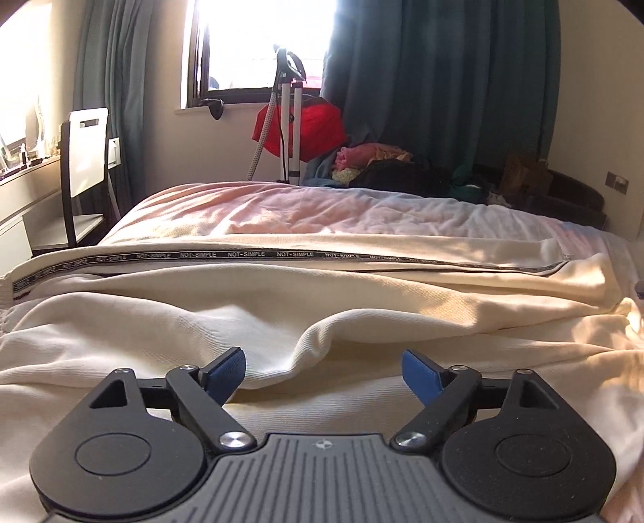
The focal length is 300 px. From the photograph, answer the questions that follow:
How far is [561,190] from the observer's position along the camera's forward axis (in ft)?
4.424

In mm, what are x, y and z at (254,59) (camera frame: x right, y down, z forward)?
(-411, -1296, 1371)

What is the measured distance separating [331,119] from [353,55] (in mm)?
478

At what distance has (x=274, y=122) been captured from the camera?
1.097 meters

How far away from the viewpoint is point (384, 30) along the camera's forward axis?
3.759 ft

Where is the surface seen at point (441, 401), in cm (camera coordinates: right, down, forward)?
(3.4, 3.5, 7.7)

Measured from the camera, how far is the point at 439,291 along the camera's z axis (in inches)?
10.41

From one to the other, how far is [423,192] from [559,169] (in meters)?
1.329

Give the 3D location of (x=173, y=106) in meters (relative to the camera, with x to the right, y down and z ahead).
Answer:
(-0.866, -0.998, 1.347)

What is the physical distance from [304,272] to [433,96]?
5.379 feet

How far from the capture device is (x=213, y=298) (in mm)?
269

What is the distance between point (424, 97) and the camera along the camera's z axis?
1.379m

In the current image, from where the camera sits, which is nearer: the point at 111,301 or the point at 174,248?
the point at 111,301

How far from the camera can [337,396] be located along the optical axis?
0.610ft

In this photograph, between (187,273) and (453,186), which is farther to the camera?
(453,186)

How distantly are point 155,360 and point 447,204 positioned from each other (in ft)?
2.156

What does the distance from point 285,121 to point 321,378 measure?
3.405ft

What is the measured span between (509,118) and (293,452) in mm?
2124

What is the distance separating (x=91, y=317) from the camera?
219 mm

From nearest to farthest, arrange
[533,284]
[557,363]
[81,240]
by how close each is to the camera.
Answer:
[557,363] → [533,284] → [81,240]

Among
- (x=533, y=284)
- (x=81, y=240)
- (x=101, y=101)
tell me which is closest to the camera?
(x=533, y=284)

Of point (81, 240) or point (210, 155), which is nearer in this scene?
point (81, 240)

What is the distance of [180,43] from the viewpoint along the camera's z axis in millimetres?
1159
